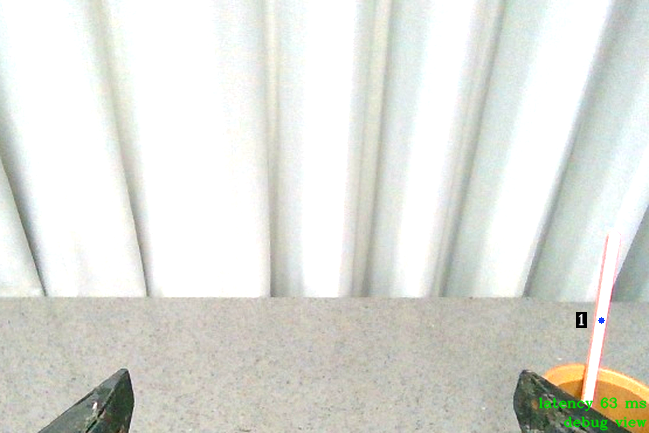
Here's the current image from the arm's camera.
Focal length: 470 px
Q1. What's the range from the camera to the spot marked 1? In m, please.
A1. 0.311

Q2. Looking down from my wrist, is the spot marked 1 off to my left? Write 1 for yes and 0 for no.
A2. 0

